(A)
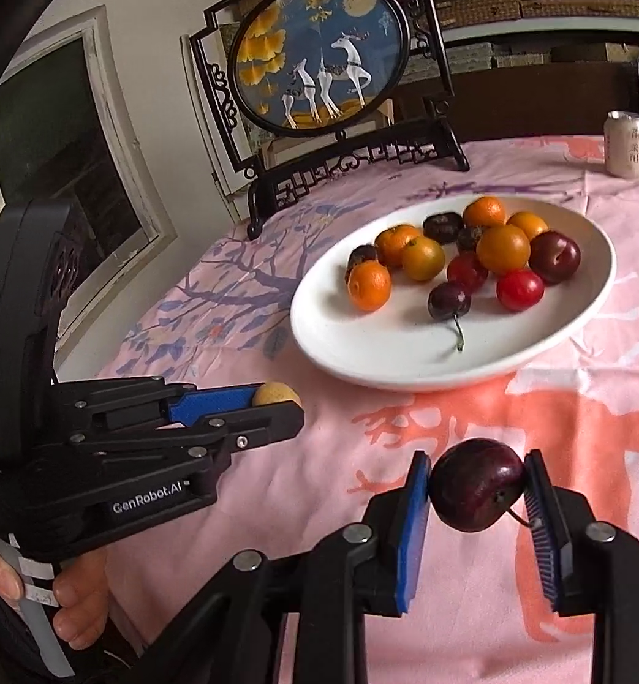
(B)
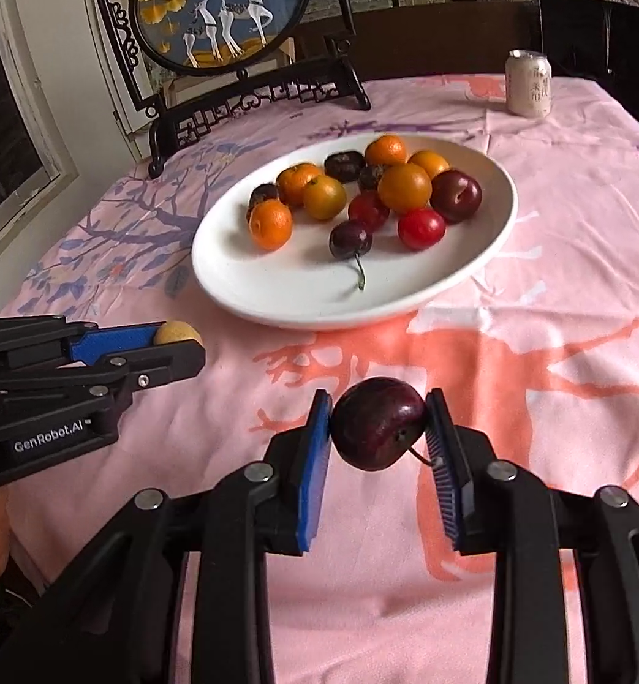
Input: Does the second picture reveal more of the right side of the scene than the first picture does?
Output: Yes.
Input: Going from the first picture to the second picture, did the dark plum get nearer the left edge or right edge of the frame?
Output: Left edge.
